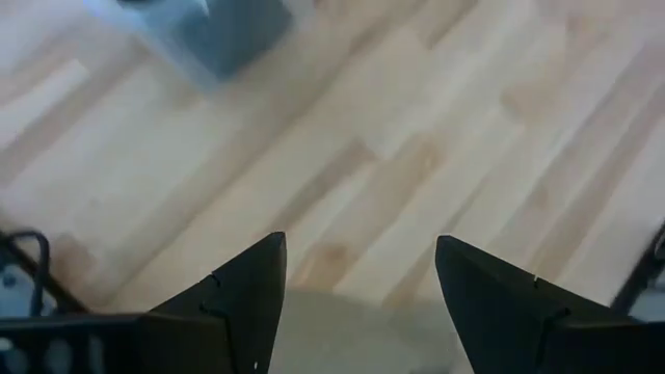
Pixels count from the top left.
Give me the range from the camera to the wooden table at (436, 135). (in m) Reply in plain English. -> The wooden table at (436, 135) appears at a camera distance of 0.368 metres.
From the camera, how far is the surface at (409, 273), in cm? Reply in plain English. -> From where the picture was taken, the surface at (409, 273) is about 34.7 centimetres away.
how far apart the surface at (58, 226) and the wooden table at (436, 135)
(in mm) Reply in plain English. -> The surface at (58, 226) and the wooden table at (436, 135) sit about 376 millimetres from each other.
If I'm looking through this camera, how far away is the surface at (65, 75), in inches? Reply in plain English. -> The surface at (65, 75) has a depth from the camera of 12.2 inches.
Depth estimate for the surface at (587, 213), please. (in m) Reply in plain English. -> The distance from the camera to the surface at (587, 213) is 0.391 metres.
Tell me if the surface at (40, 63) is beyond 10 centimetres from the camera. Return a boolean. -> true
